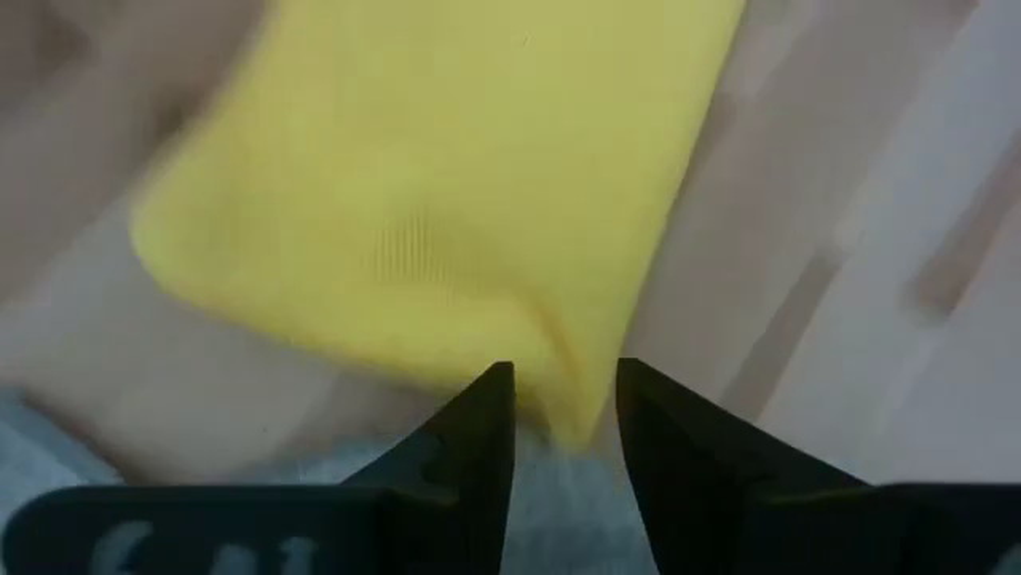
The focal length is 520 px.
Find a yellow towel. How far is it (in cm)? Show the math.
Position in the image: (406, 205)
Opposite edges: (234, 76), (662, 225)
Span in pixels = √((662 − 234)² + (225 − 76)²) = 453 px
Real span ≈ 13.7 cm
Distance from the camera = focal length × real span / span in pixels = 520 × 13.7 / 453 = 15.7 cm
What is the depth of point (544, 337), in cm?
14.3
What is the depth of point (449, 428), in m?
0.073
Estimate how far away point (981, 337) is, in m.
0.155
